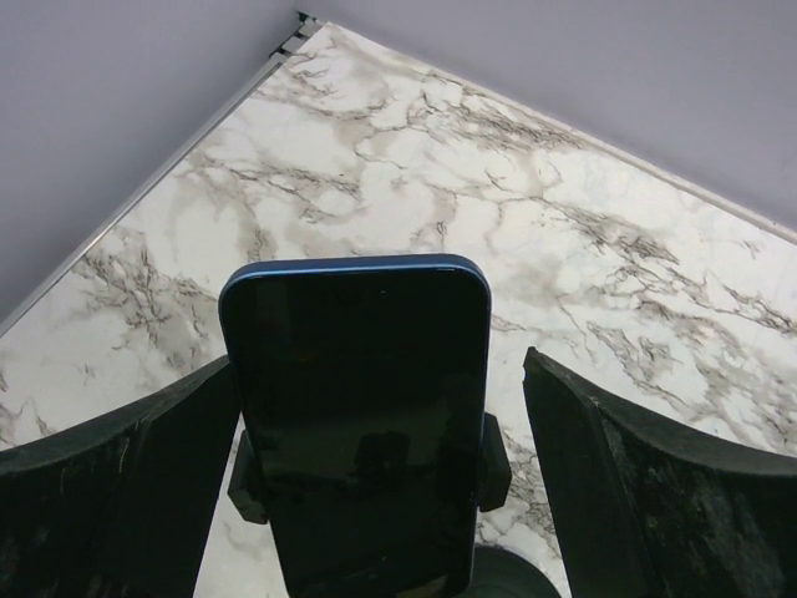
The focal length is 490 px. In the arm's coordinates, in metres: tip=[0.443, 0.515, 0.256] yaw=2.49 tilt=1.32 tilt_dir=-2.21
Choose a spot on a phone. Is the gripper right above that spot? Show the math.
Phone: at (358, 354)
Going straight down, the gripper lands at: (381, 366)
Error right in the image: about -0.005 m
Error up in the image: about -0.004 m
Image right, in the arm's axes = (cos(yaw), sin(yaw)) = (cos(2.49), sin(2.49)) = (-0.795, 0.606)
Image up, in the arm's axes = (-sin(yaw), cos(yaw)) = (-0.606, -0.795)
Move = error right * image right + error up * image up = -0.005 * (-0.795, 0.606) + (-0.004) * (-0.606, -0.795) = (0.006, 0.000) m
Target = tip + move = (0.443, 0.515) + (0.006, 0.000) = (0.449, 0.515) m
Length of the move = sqrt(0.006^2 + 0.000^2) = 0.006 m
Lined up (within 0.02 m)? 0.006 < 0.02, so yes
